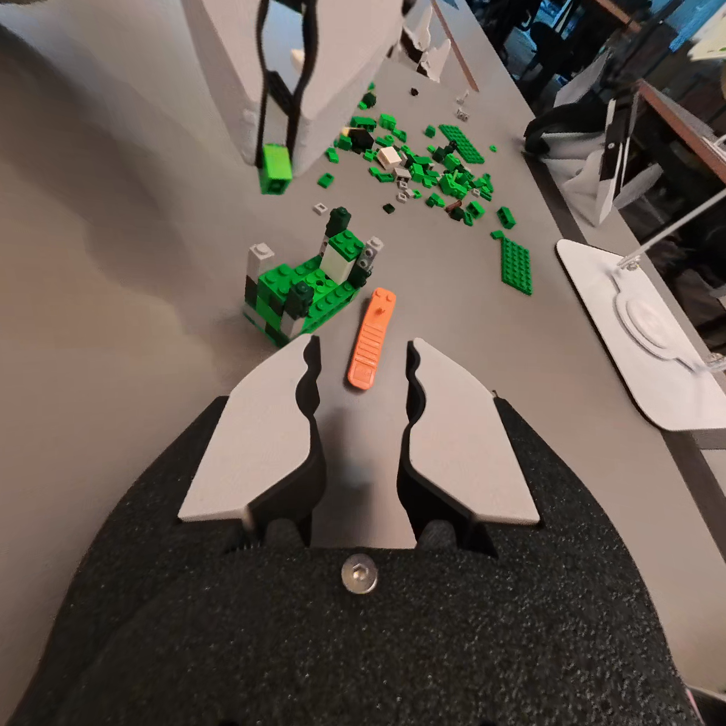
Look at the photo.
In the depth comparison of the model at (306, 286) and the orange brick separator at (371, 342), the closer one is the model.
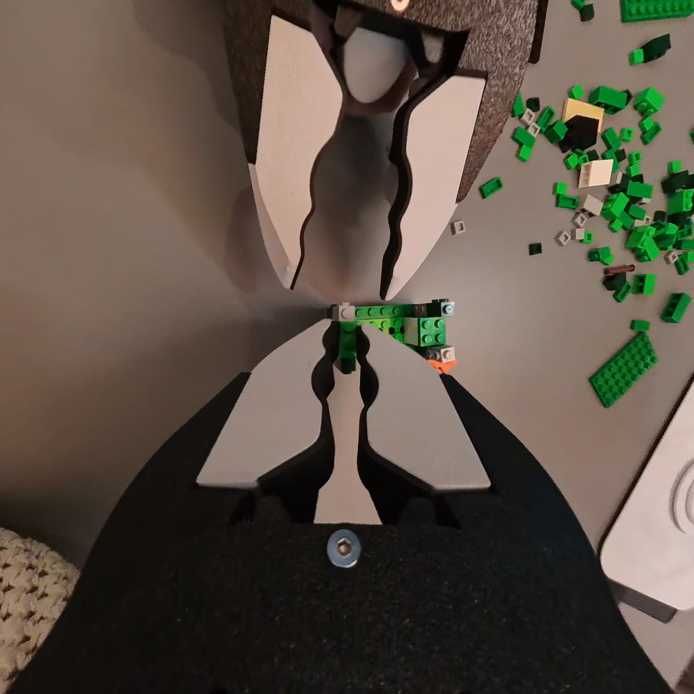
In the depth comparison of the green baseplate at (623, 369) and the surface at (441, 435), the closer one is the surface at (441, 435).
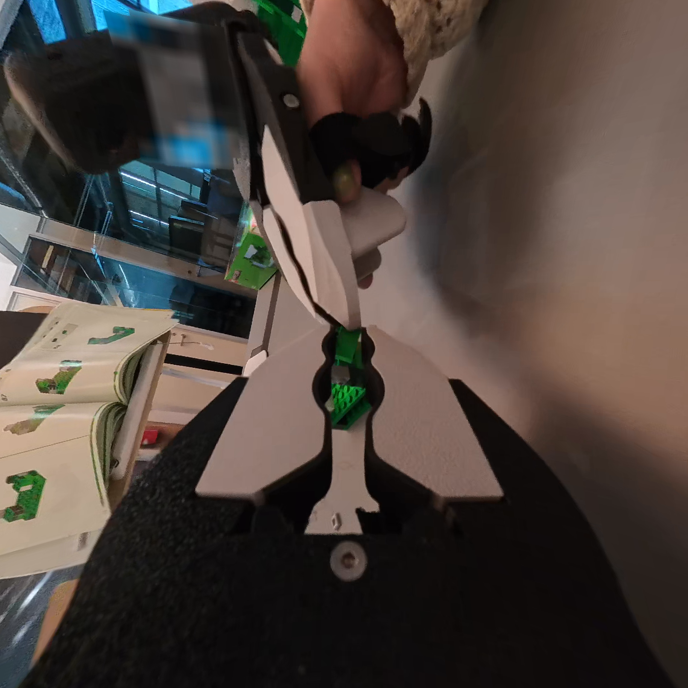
In the depth comparison of the open instruction booklet at (55, 399) and the green box at (250, 262), the closer one is the open instruction booklet.
